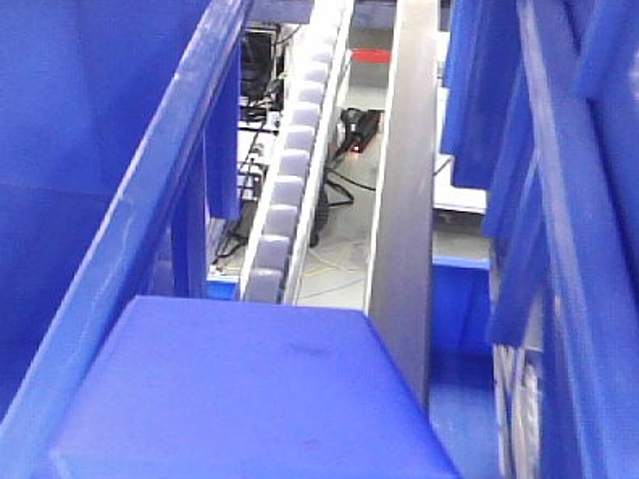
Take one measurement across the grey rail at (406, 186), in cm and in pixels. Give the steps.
Real size ≈ 3.9 cm
Opposite edges: (376, 185), (432, 187)
Size in the image = √((432 − 376)² + (187 − 185)²) = 56 px
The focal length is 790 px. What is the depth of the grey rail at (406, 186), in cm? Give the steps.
Depth = focal length × real size ÷ size in the image = 790 × 3.9 ÷ 56 = 55.0 cm
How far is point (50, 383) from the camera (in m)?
0.235
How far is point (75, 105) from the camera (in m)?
0.534
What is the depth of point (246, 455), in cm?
8.8
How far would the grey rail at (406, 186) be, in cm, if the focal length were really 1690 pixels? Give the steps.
Depth = focal length × real size ÷ size in the image = 1690 × 3.9 ÷ 56 = 117.7 cm
